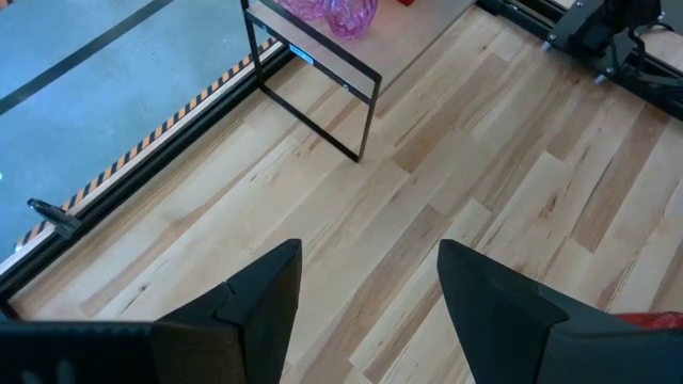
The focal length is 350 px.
> Camera distance of the point at column 350, row 68?
1. 227 millimetres
2. 376 millimetres
2. 376 millimetres
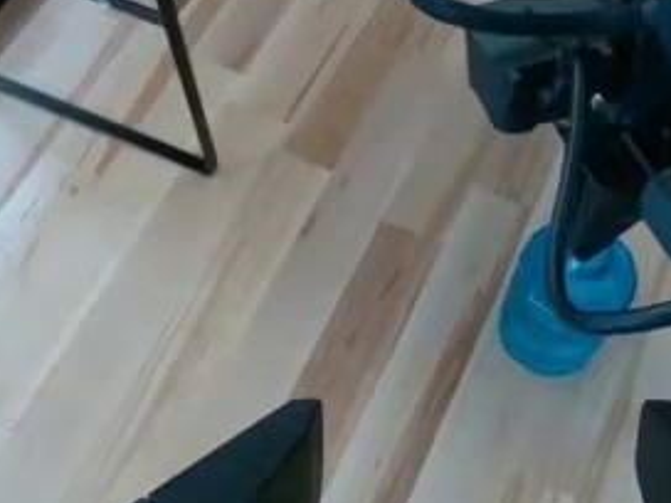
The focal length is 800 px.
> Camera distance of the point at column 571, row 23?
1. 1104 millimetres
2. 289 millimetres
3. 452 millimetres
4. 706 millimetres
2. 289 millimetres
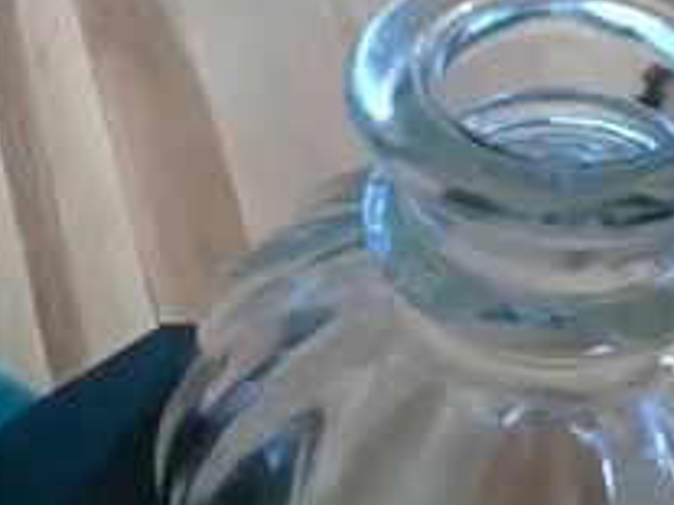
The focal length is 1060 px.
> Camera distance of the point at column 620, row 174?
1. 67 millimetres
2. 111 millimetres
1. 67 millimetres
